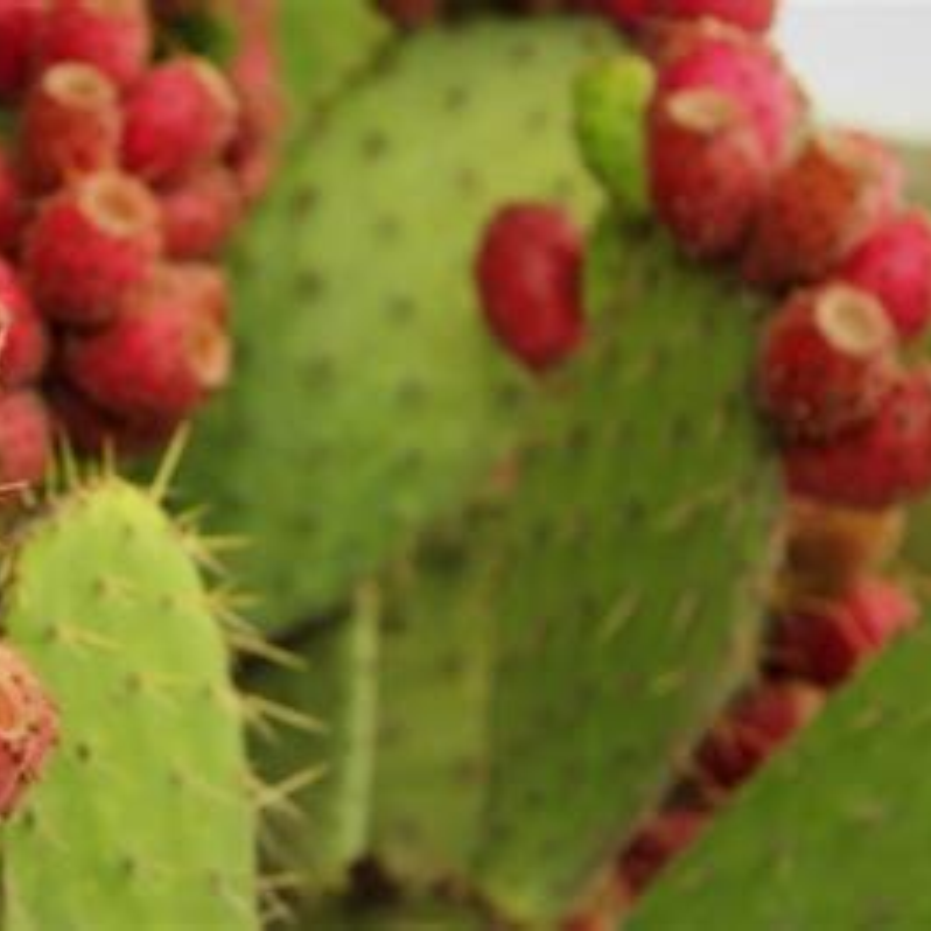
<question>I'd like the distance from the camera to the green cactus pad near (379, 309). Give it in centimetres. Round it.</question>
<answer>165 cm</answer>
